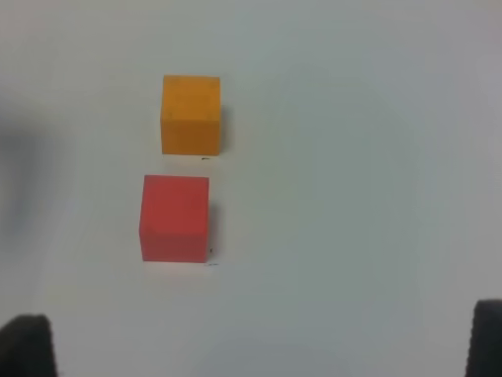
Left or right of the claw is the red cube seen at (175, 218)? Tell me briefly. From what I can see, left.
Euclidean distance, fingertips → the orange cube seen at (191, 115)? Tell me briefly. 0.303m, roughly.
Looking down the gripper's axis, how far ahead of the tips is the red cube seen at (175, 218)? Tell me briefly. 0.228m more.
